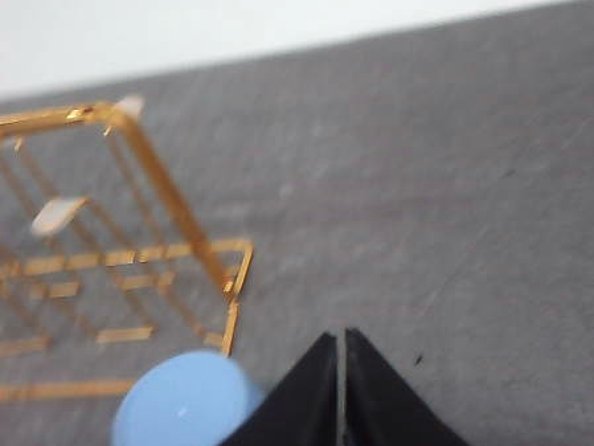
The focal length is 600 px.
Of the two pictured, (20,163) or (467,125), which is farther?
(20,163)

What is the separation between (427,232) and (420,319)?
0.08m

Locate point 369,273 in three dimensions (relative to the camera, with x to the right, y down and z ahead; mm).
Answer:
(51, 35, 419)

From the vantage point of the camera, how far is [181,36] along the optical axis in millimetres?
736

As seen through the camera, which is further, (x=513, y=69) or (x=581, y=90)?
(x=513, y=69)

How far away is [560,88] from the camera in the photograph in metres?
0.52

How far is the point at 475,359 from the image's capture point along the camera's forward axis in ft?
1.14

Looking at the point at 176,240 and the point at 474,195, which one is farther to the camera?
the point at 176,240

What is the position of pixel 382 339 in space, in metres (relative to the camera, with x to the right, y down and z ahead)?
(0.054, 0.073, 0.375)

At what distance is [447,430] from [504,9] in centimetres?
65.4

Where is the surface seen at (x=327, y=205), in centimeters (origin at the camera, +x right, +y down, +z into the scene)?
(2.5, -1.4, 48.6)

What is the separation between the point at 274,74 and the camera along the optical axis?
682 mm

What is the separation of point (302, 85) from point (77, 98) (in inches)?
12.16

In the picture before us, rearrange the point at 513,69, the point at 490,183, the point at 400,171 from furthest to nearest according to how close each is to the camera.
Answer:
the point at 513,69
the point at 400,171
the point at 490,183

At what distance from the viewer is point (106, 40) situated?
0.76 meters

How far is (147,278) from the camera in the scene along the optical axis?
476 mm

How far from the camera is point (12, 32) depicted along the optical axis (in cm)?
77.3

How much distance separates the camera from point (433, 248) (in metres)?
0.42

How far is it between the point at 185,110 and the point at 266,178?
187 millimetres

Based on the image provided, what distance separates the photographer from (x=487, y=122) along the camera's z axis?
508 millimetres

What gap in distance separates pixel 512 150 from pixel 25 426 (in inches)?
15.83

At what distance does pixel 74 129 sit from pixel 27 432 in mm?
397

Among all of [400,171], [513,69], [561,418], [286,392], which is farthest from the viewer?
[513,69]
